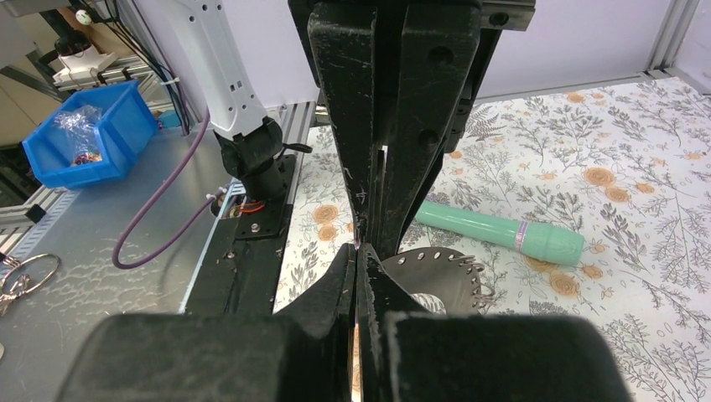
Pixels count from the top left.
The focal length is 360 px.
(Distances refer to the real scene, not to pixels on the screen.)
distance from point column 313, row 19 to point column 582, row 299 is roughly 16.6 in
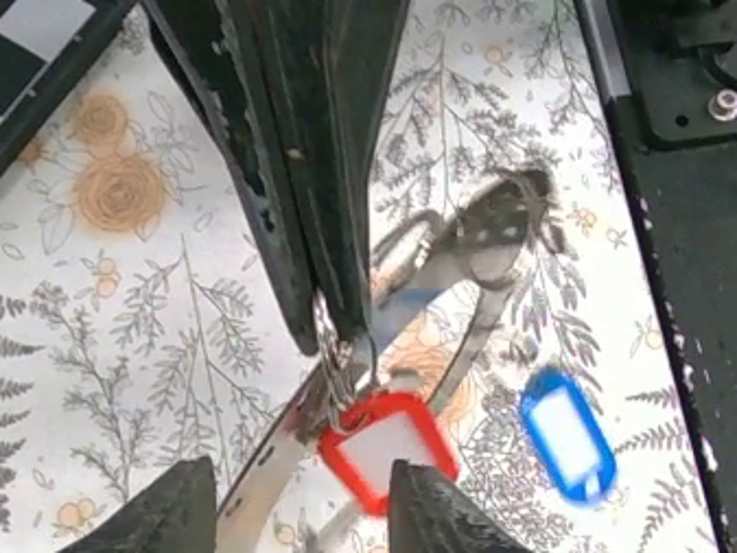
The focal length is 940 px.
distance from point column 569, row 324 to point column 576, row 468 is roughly 2.6 in
